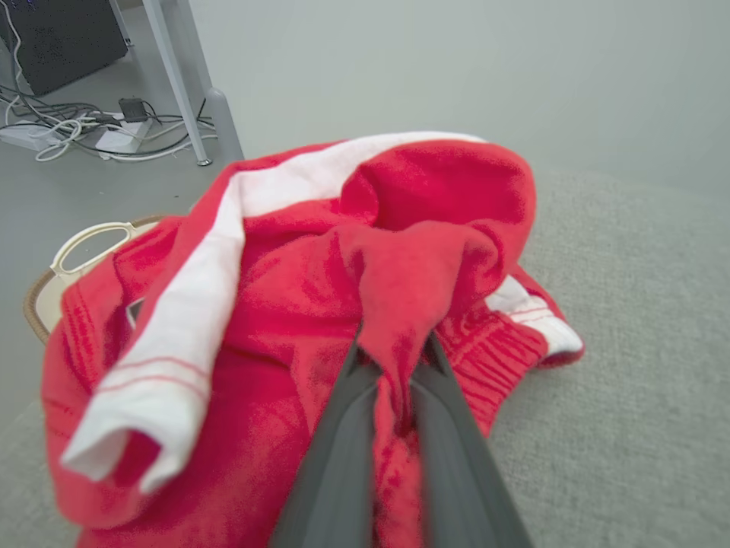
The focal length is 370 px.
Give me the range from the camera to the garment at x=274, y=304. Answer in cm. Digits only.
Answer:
12.2
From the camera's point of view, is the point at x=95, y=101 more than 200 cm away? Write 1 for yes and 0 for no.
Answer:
0
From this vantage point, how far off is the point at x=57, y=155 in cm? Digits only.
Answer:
121.0
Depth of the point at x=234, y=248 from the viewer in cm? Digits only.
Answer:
13.5
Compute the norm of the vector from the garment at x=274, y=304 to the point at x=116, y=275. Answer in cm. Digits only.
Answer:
8.0
